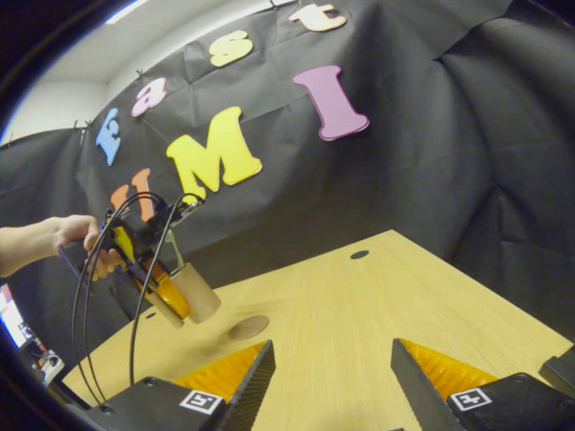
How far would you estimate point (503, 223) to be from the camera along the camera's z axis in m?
0.536

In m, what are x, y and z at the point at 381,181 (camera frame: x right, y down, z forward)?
(0.282, -0.125, 0.676)

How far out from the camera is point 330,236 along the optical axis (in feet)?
2.462

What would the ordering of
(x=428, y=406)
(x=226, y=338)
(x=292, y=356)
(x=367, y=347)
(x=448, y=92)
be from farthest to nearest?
(x=448, y=92) → (x=226, y=338) → (x=292, y=356) → (x=367, y=347) → (x=428, y=406)

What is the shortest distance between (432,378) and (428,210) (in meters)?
0.681

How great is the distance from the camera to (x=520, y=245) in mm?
470

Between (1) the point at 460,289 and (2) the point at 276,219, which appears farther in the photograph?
(2) the point at 276,219

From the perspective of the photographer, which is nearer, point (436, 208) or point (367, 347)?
point (367, 347)

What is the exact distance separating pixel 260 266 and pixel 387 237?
1.464 ft

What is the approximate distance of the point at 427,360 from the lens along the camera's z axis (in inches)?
3.43

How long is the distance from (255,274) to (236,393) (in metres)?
0.773

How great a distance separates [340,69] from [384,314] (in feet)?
2.708

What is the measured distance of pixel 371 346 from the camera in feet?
0.764

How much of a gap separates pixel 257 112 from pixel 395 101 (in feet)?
1.505

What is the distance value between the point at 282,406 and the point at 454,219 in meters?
0.717

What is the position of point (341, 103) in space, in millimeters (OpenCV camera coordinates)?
(150, -405, 657)

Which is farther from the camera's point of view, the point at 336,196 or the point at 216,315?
the point at 336,196

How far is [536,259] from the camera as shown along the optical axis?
0.404 metres

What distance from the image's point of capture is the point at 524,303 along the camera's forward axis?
0.438 m

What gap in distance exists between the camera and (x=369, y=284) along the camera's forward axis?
1.357 feet

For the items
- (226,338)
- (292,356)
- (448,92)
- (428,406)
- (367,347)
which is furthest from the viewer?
(448,92)

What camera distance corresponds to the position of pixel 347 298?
38.8cm

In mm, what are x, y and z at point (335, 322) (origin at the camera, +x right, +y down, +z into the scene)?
(69, 187, 327)
